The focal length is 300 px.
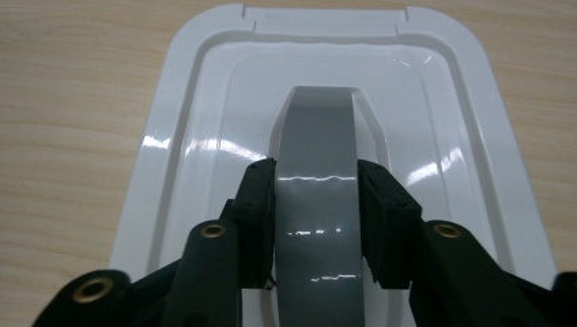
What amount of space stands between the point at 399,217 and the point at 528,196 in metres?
0.095

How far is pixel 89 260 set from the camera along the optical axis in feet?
0.415

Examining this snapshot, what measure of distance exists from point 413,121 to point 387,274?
3.77 inches

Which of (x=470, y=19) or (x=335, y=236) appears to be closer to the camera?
(x=335, y=236)

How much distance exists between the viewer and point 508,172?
0.133 metres

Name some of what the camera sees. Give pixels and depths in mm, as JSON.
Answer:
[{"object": "lid", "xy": [206, 136], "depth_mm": 149}]

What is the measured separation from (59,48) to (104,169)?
0.091 m

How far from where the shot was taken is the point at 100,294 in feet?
0.187

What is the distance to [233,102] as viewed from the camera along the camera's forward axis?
156 millimetres

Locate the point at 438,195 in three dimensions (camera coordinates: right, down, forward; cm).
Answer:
(6.9, 1.4, 13.4)

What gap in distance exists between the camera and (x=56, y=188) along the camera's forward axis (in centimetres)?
14.0

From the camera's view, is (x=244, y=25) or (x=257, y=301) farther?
(x=244, y=25)

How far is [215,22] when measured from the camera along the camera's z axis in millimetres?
165

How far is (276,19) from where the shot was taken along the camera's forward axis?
0.545ft

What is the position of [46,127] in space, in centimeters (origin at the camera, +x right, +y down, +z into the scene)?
(-12.6, -1.9, 15.4)

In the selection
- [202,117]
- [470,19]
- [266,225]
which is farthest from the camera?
[470,19]

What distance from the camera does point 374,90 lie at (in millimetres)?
158

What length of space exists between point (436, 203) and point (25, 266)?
7.16 inches
